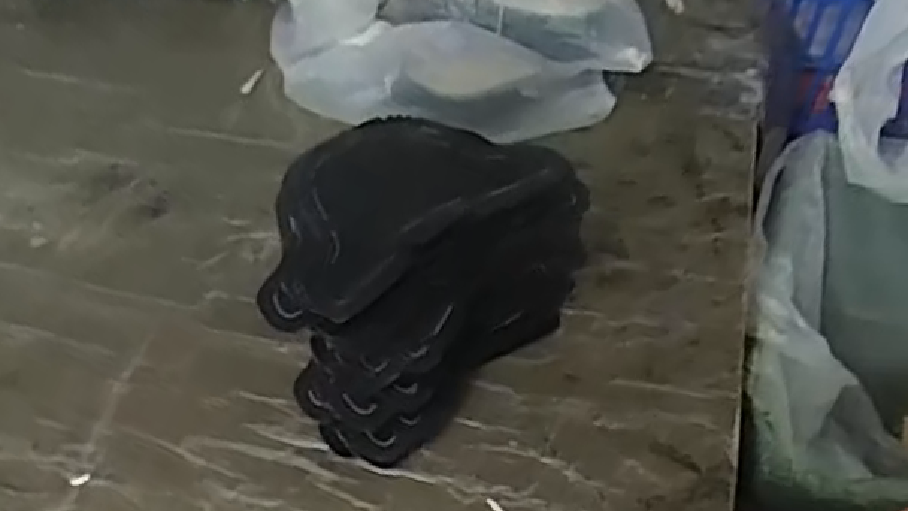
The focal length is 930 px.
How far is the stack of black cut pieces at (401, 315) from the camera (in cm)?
46.6
